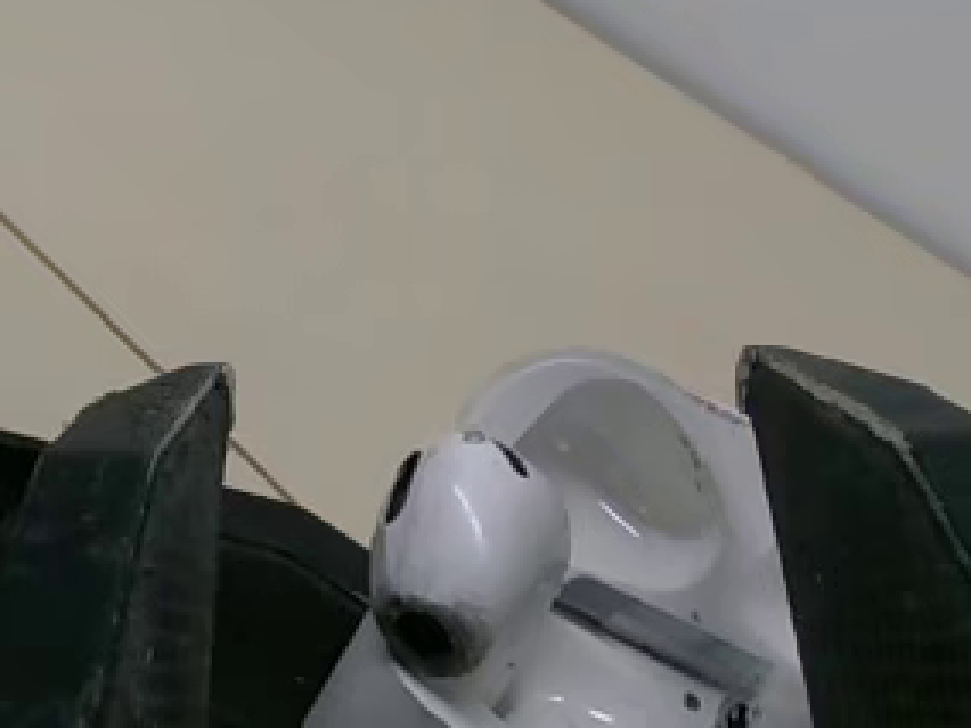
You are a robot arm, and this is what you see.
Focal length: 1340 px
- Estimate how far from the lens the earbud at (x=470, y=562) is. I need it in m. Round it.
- 0.10 metres
